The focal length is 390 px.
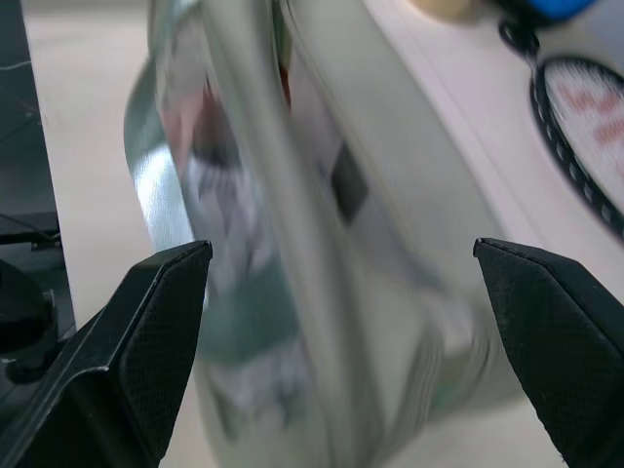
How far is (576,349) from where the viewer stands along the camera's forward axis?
65mm

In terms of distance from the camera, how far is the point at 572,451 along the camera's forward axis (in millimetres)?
66

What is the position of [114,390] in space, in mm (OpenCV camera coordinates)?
(-29, 24, 58)

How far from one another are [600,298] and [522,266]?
1.7cm

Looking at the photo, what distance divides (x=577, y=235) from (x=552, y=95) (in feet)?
0.664

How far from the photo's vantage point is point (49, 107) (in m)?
0.275

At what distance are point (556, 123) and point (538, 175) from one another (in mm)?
80

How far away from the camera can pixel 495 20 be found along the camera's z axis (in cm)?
53.4

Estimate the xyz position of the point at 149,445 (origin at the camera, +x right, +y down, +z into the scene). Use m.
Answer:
(-0.027, 0.036, 0.065)

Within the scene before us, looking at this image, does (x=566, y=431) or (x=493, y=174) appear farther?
(x=493, y=174)

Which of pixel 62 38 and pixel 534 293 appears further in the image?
pixel 62 38

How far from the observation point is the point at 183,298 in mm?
80

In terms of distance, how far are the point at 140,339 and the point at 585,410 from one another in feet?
0.245

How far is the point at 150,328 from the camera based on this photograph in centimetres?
6.7

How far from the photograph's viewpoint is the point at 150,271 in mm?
76

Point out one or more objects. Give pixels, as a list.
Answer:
- pouch [389, 234]

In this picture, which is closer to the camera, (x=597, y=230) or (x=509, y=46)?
(x=597, y=230)

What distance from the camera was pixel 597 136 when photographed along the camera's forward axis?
0.459 meters
